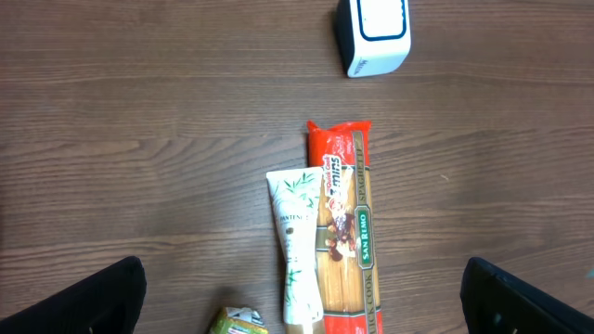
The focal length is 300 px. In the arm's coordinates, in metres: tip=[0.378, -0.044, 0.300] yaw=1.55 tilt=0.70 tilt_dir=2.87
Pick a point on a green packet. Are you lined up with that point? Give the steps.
Green packet: pixel (238, 320)
Going straight down, the gripper lands at: (246, 244)
Gap right in the picture ≈ -0.007 m
Gap up in the picture ≈ -0.081 m
Picture right, in the arm's axes = (cos(yaw), sin(yaw)) = (cos(1.55), sin(1.55)) = (0.021, 1.000)
Picture up, in the arm's axes = (-sin(yaw), cos(yaw)) = (-1.000, 0.021)
Move = gap right × picture right + gap up × picture up = -0.007 × (0.021, 1.000) + (-0.081) × (-1.000, 0.021) = (0.081, -0.009) m
Goal = tip + move = (0.378, -0.044) + (0.081, -0.009) = (0.459, -0.053) m
Distance to move = √(0.081² + (-0.009)²) = 0.081 m
Lined up (within 0.02 m)? 0.081 ≥ 0.02, so no
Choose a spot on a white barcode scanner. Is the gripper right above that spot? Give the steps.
White barcode scanner: pixel (372, 27)
Going straight down, the gripper lands at: (246, 244)
Gap right in the picture ≈ 0.153 m
Gap up in the picture ≈ 0.293 m
Picture right, in the arm's axes = (cos(yaw), sin(yaw)) = (cos(1.55), sin(1.55)) = (0.021, 1.000)
Picture up, in the arm's axes = (-sin(yaw), cos(yaw)) = (-1.000, 0.021)
Move = gap right × picture right + gap up × picture up = 0.153 × (0.021, 1.000) + 0.293 × (-1.000, 0.021) = (-0.290, 0.159) m
Goal = tip + move = (0.378, -0.044) + (-0.290, 0.159) = (0.088, 0.115) m
Distance to move = √((-0.290)² + 0.159²) = 0.331 m
Lined up (within 0.02 m)? 0.331 ≥ 0.02, so no
